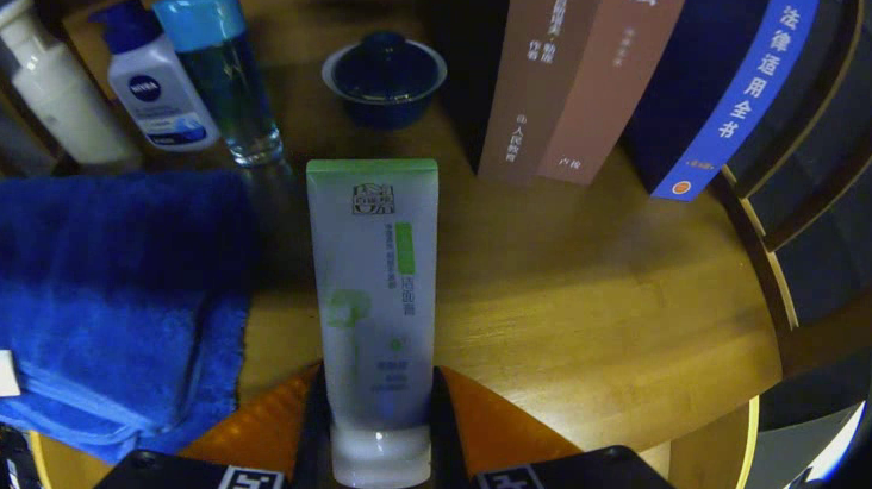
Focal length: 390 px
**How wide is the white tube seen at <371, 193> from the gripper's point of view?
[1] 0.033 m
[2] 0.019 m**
1

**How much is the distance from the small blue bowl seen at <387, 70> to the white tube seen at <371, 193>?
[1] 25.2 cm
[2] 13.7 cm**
2

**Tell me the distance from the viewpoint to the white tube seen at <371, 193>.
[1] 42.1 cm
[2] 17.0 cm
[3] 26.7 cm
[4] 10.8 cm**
4

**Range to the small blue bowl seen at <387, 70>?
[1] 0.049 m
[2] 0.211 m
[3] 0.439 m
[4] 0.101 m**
2

